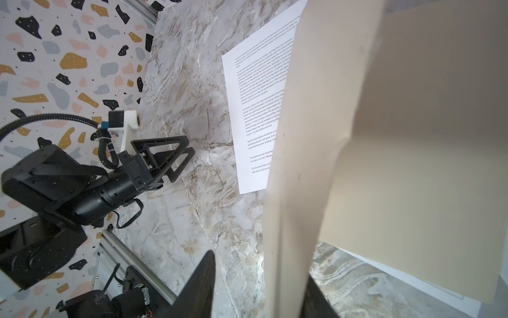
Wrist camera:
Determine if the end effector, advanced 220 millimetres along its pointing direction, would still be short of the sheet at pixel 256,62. Yes.
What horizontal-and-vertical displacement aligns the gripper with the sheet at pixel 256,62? Translate 17 millimetres right and 86 millimetres up.
